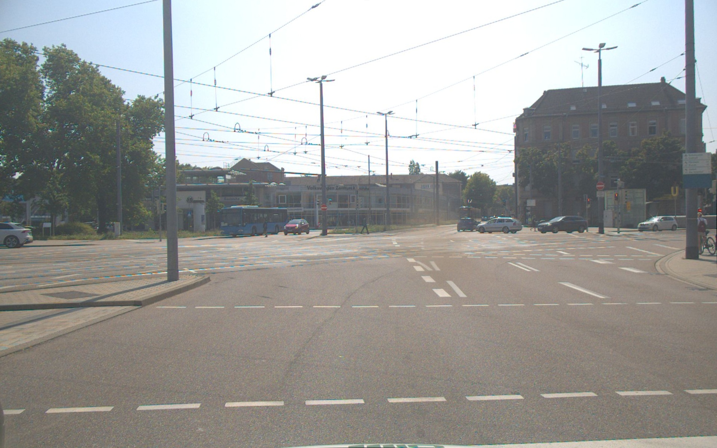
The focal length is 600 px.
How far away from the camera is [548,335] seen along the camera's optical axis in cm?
806

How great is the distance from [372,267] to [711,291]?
9.28 metres

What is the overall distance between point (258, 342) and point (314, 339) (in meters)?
0.72

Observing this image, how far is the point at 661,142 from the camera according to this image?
7607 centimetres

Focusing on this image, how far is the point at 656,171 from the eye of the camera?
77100mm

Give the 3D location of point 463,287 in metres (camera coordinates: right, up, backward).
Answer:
(2.33, -1.49, -14.15)

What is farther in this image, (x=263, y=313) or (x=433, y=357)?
(x=263, y=313)

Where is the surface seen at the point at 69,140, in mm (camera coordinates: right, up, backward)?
(-33422, 8622, -68306)

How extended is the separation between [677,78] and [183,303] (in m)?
20.4

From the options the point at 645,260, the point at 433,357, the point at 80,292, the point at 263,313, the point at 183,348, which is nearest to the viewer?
the point at 433,357

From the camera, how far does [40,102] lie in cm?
5839

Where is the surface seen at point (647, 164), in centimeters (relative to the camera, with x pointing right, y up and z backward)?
(3583, 671, -7631)

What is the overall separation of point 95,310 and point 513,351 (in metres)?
6.99

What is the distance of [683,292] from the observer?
532 inches

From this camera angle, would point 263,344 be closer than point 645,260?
Yes

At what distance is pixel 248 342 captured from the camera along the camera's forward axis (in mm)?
7676

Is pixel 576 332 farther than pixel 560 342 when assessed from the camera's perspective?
Yes

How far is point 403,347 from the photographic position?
7390mm

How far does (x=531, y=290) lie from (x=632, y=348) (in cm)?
621

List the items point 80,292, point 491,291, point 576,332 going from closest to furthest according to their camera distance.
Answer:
point 576,332 < point 80,292 < point 491,291

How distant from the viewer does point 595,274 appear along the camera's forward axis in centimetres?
1731

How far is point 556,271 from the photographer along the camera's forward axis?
1811 cm

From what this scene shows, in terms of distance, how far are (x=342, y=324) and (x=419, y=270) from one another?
30.5ft
